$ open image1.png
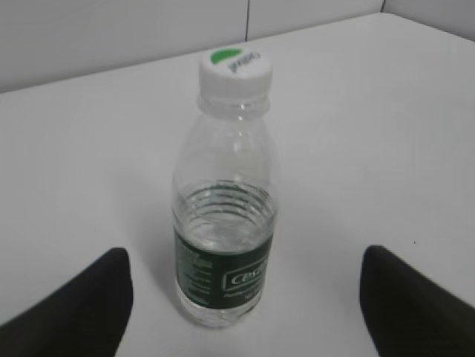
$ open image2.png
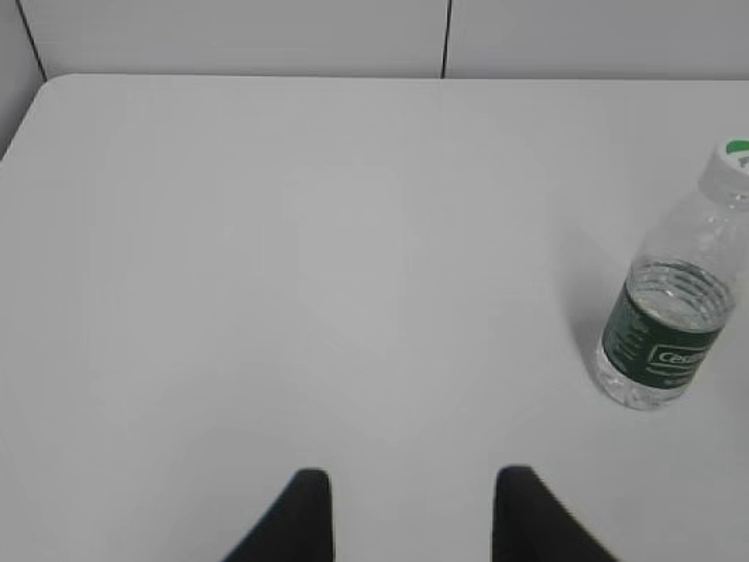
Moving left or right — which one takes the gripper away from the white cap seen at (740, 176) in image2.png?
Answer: left
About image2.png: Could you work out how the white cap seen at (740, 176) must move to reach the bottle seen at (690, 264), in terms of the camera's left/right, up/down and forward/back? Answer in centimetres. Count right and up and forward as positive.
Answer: (-0.7, -4.0, +4.1)
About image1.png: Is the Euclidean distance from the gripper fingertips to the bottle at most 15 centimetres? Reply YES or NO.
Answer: YES.
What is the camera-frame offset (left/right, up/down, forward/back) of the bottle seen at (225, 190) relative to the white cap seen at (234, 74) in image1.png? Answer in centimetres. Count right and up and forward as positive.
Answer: (-0.5, -5.0, +3.3)
